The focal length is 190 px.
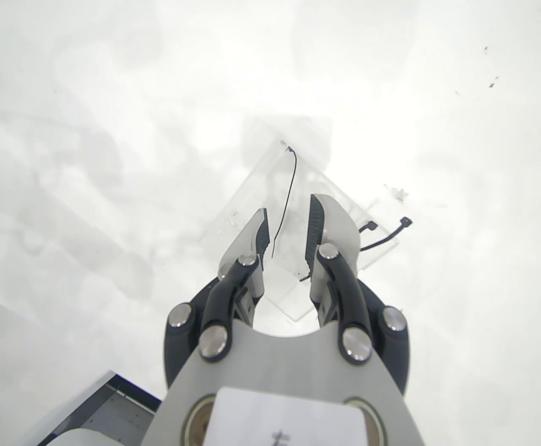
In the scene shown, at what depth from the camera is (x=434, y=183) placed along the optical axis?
13.2cm

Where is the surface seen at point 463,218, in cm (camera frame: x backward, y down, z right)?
(-13.5, 0.7, 12.6)

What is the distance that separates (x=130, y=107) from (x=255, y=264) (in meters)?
0.165

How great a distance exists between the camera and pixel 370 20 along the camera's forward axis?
0.368ft

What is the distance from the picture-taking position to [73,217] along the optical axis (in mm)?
186

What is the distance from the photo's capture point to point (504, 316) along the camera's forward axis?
15.1 centimetres

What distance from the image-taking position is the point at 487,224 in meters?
0.134

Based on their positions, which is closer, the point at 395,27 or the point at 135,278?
the point at 395,27

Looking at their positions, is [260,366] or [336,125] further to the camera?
[336,125]

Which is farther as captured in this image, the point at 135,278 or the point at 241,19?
the point at 135,278

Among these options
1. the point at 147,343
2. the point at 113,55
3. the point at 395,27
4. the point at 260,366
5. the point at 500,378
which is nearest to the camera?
the point at 260,366

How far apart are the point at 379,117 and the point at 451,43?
0.052 meters

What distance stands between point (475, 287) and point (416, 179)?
4.01 inches

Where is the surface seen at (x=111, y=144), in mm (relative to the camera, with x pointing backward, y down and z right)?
(-159, -54, -148)

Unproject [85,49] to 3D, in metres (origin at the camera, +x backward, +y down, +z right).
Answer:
(-0.141, -0.120, -0.152)

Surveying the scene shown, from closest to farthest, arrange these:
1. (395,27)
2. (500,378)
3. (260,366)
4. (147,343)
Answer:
1. (260,366)
2. (395,27)
3. (500,378)
4. (147,343)

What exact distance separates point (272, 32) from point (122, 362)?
1.303 ft

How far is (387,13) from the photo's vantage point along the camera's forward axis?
110 millimetres

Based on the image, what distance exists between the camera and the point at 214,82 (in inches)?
5.31

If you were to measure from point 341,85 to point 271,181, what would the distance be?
81 millimetres

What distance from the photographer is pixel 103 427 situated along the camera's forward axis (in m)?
0.347

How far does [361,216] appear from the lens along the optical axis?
146 millimetres

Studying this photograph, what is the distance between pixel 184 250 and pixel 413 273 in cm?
20.3
